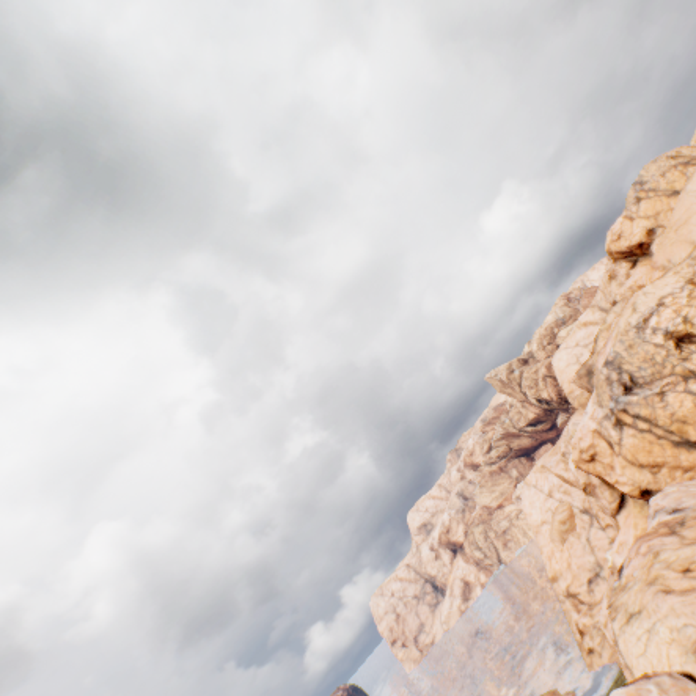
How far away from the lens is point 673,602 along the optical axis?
2052cm

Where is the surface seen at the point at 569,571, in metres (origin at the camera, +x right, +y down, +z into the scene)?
(30.99, 30.81, 66.24)

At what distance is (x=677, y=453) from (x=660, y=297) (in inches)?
539

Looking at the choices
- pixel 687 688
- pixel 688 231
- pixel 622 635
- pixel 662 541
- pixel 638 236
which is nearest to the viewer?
pixel 687 688

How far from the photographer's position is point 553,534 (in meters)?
67.7

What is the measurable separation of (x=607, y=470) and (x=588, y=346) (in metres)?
27.6

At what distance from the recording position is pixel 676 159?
195 feet

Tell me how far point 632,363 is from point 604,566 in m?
33.2

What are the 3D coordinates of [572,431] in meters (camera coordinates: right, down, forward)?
(29.11, 10.68, 61.52)

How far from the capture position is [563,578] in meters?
66.9

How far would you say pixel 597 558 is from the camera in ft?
204

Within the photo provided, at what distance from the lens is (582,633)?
60.1 metres

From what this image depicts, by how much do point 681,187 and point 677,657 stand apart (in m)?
56.1

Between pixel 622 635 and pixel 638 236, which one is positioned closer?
pixel 622 635

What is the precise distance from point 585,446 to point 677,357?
1380 centimetres

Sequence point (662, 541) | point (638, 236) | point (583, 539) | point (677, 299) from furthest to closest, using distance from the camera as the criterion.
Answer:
1. point (583, 539)
2. point (638, 236)
3. point (677, 299)
4. point (662, 541)

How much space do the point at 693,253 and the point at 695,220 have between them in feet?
16.1

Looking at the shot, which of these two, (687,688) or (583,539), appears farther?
(583,539)

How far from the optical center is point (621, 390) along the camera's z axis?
4396 cm

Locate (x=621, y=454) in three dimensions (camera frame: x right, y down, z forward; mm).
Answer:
(26053, 10103, 44931)

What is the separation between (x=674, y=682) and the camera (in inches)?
704

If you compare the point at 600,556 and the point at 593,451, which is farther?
the point at 600,556

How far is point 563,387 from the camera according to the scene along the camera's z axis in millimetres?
70174
